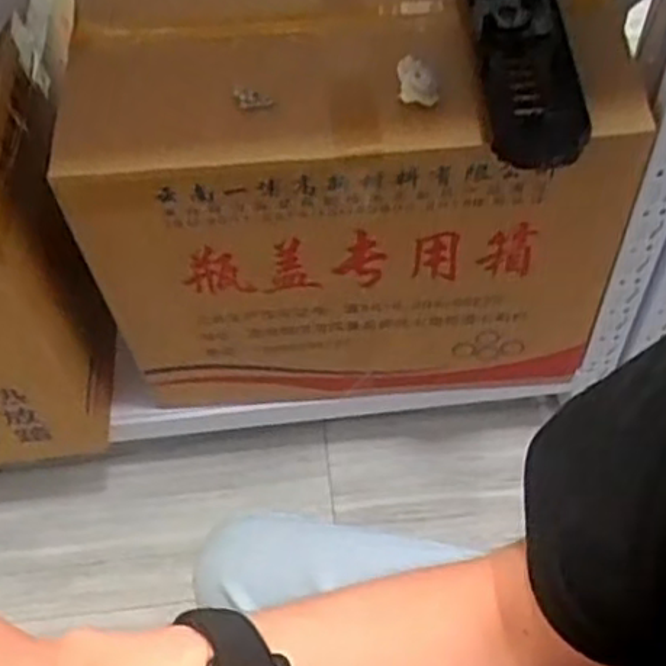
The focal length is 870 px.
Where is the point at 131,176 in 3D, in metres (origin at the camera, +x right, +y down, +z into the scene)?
(-0.201, -0.155, 0.880)

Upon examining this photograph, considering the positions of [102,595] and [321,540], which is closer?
[321,540]

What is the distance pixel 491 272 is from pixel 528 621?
0.679 meters

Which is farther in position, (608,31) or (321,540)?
(608,31)

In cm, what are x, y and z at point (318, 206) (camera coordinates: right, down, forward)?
(-1.5, -13.1, 91.8)

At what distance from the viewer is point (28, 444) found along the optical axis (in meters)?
1.216

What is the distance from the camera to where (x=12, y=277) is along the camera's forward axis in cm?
93.8

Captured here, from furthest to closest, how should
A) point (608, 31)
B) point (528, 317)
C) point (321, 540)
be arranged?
point (528, 317) → point (608, 31) → point (321, 540)

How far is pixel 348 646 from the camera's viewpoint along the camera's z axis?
36.7cm

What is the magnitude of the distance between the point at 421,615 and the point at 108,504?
41.49 inches

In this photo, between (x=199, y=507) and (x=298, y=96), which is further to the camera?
(x=199, y=507)

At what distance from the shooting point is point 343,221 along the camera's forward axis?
37.12 inches

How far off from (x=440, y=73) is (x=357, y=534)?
1.916 feet

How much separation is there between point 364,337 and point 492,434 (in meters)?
0.331

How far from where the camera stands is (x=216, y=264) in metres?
1.006

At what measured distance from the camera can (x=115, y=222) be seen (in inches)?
37.28

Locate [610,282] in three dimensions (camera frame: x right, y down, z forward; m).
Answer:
(0.333, -0.060, 1.052)

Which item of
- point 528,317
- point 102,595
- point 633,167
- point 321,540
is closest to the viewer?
point 321,540

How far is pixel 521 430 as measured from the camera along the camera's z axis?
1.331 m

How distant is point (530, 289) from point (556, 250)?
0.071 m

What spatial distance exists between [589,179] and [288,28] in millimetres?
366

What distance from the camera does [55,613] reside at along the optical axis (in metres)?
1.212

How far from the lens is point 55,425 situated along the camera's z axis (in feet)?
3.919
